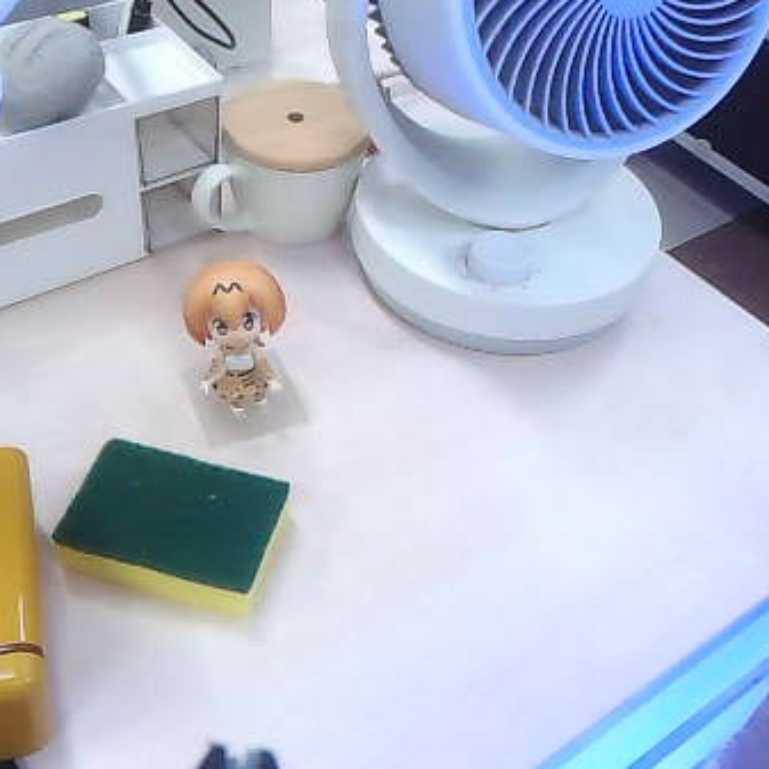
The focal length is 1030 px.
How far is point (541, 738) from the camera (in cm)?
48.6
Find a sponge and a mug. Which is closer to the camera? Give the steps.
Sponge: at (172, 525), depth: about 52.1 cm
Mug: at (288, 206), depth: about 69.9 cm
Comparison: 52.1 < 69.9
Closer to the camera: sponge
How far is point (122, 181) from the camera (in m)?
0.659
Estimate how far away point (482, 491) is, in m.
0.588
